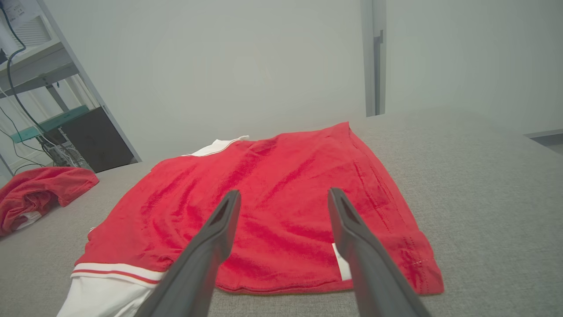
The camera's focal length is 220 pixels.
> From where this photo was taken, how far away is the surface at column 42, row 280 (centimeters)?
27
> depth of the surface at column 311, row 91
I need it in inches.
28
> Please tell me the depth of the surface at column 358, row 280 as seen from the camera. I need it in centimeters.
7
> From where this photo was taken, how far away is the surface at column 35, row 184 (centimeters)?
40
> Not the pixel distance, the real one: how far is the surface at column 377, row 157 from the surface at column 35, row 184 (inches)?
24
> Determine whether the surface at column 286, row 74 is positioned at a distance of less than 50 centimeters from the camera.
No.
